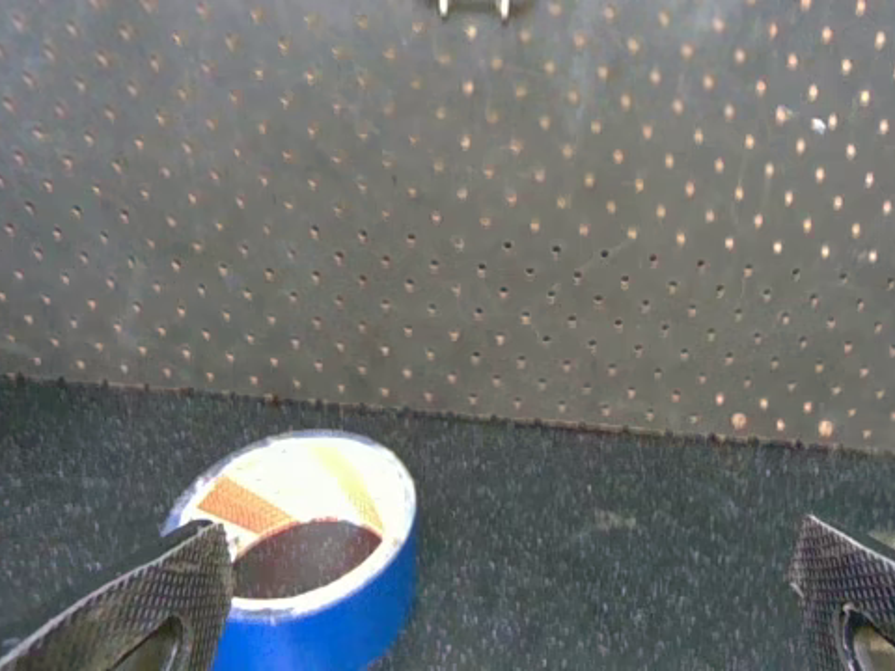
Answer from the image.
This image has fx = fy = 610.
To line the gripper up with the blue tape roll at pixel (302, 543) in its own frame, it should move 98 mm to the left and 138 mm down.
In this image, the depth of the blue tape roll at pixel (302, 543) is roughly 276 mm.
